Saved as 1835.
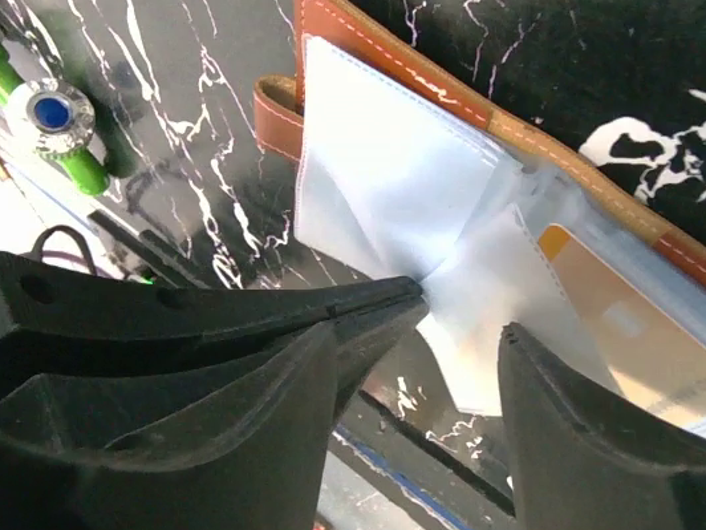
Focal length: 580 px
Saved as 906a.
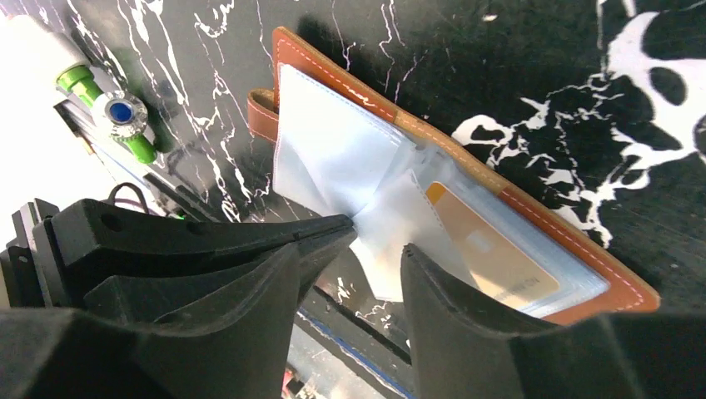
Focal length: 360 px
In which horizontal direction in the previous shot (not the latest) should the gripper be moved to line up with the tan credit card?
right
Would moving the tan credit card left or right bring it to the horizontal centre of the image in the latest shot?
left
